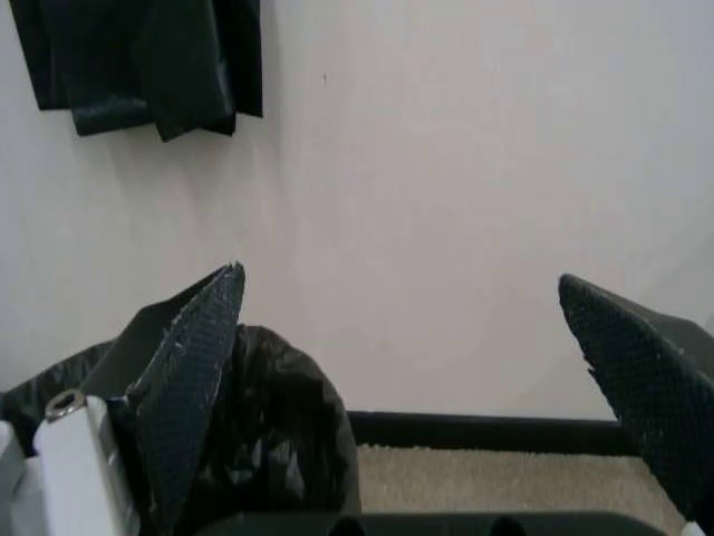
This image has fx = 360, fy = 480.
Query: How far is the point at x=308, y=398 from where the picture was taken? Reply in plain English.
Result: 12.2 inches from the camera.
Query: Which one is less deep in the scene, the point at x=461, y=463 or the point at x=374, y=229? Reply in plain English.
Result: The nearer one is the point at x=374, y=229.
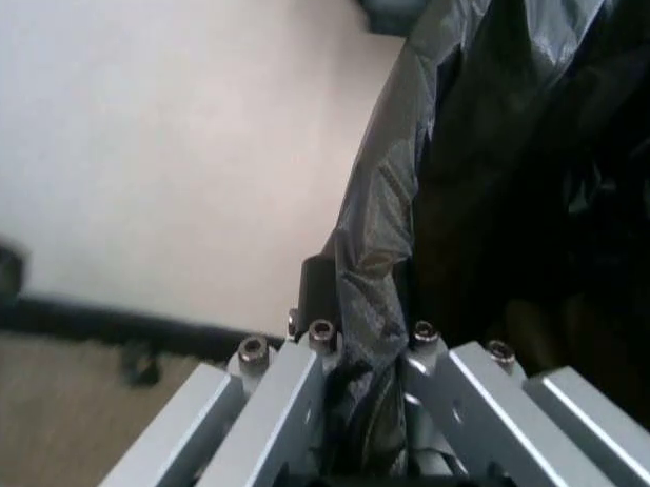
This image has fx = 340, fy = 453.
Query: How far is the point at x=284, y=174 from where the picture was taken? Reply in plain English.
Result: 15.0 inches from the camera.
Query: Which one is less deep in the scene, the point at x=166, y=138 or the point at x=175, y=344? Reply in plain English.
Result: The nearer one is the point at x=166, y=138.
